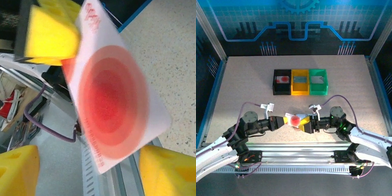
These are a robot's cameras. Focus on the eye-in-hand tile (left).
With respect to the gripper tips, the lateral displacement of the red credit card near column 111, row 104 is 1.0 centimetres right.
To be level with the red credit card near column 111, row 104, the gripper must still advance 1.1 centimetres.
